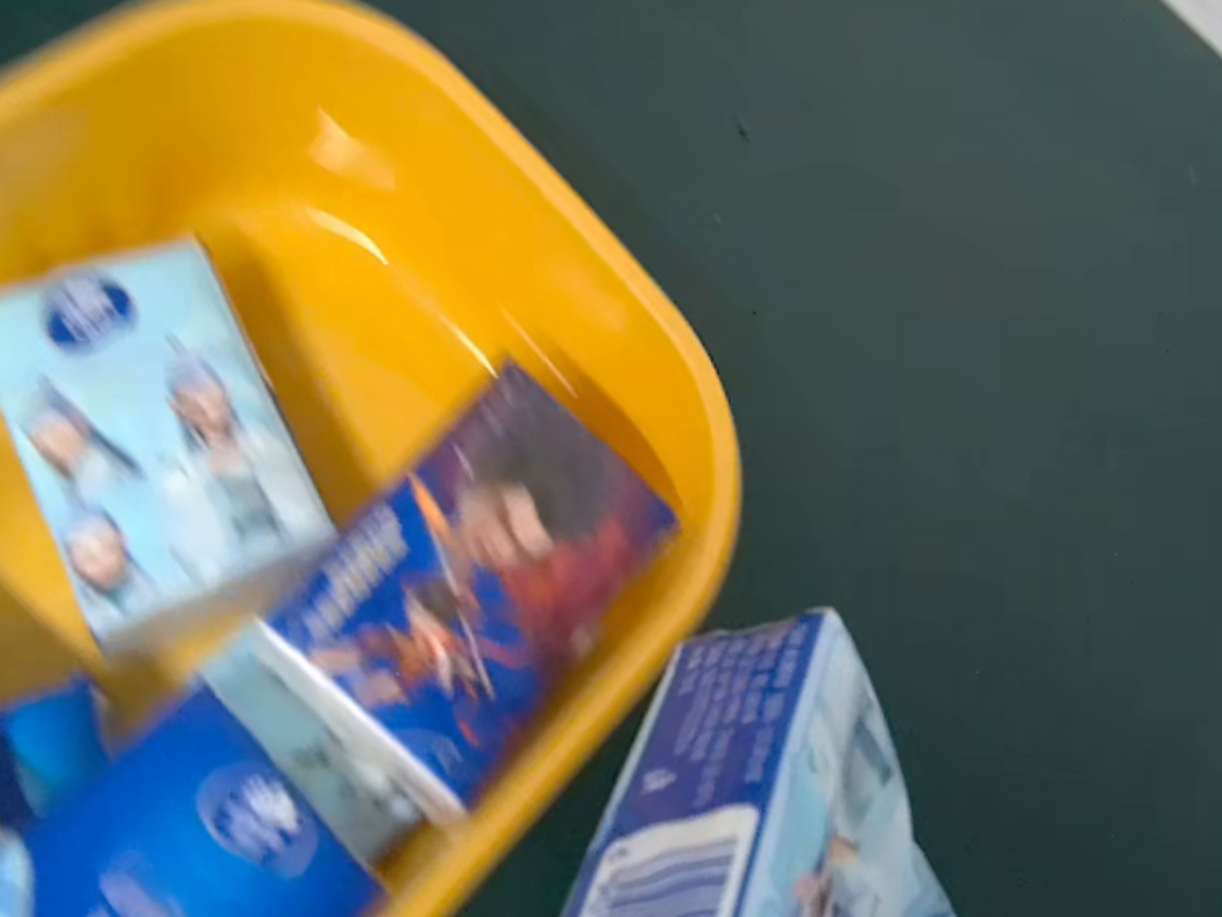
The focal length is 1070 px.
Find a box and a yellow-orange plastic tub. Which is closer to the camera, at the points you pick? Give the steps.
Box: at (177, 495), depth ≈ 24.0 cm
Yellow-orange plastic tub: at (252, 118), depth ≈ 26.7 cm
Compare the depths: 24.0 < 26.7
Closer: box
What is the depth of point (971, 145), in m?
0.389
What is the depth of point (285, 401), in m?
0.281
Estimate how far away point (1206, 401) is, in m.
0.385
